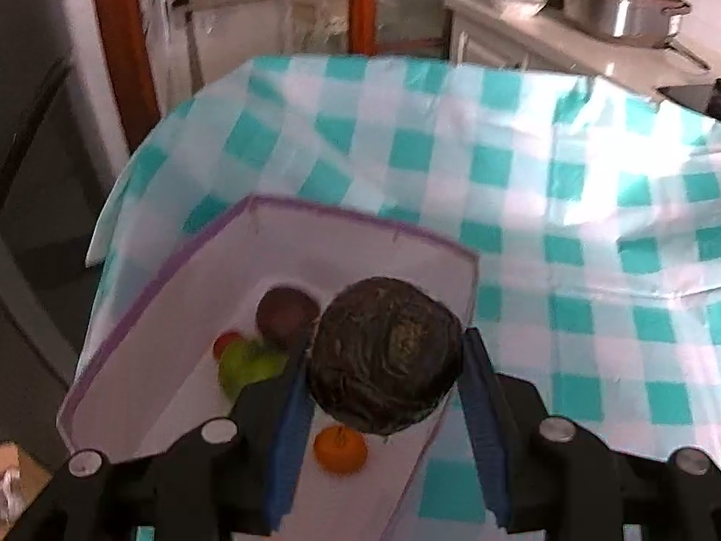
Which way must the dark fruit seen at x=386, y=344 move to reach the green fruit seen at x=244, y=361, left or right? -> left
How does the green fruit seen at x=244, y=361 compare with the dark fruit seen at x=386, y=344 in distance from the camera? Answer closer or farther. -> farther
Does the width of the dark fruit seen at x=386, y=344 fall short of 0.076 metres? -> yep
